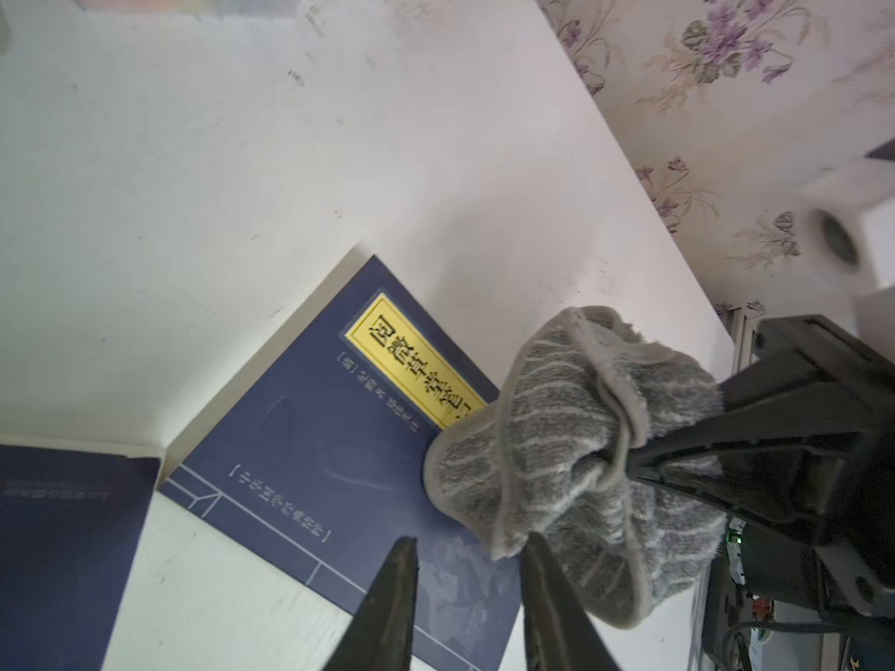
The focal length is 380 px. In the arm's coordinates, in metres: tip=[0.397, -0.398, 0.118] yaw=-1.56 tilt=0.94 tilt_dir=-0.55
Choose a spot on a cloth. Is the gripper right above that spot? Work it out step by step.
Cloth: at (572, 460)
Going straight down, the gripper lands at: (341, 510)
Offset right in the image ≈ 0.061 m
Offset up in the image ≈ 0.020 m
Image right, in the arm's axes = (cos(yaw), sin(yaw)) = (cos(-1.56), sin(-1.56)) = (0.011, -1.000)
Image up, in the arm's axes = (-sin(yaw), cos(yaw)) = (1.000, 0.011)
Move = offset right × image right + offset up × image up = 0.061 × (0.011, -1.000) + 0.020 × (1.000, 0.011) = (0.021, -0.061) m
New position = tip + move = (0.397, -0.398) + (0.021, -0.061) = (0.418, -0.459) m
Distance to move = √(0.021² + (-0.061)²) = 0.065 m
Lined up (within 0.02 m)? 0.065 ≥ 0.02, so no
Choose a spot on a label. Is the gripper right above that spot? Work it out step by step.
Label: at (405, 359)
Going straight down, the gripper lands at: (341, 510)
Offset right in the image ≈ 0.030 m
Offset up in the image ≈ 0.072 m
Image right, in the arm's axes = (cos(yaw), sin(yaw)) = (cos(-1.56), sin(-1.56)) = (0.011, -1.000)
Image up, in the arm's axes = (-sin(yaw), cos(yaw)) = (1.000, 0.011)
Move = offset right × image right + offset up × image up = 0.030 × (0.011, -1.000) + 0.072 × (1.000, 0.011) = (0.072, -0.029) m
New position = tip + move = (0.397, -0.398) + (0.072, -0.029) = (0.469, -0.427) m
Distance to move = √(0.072² + (-0.029)²) = 0.078 m
Lined up (within 0.02 m)? 0.078 ≥ 0.02, so no
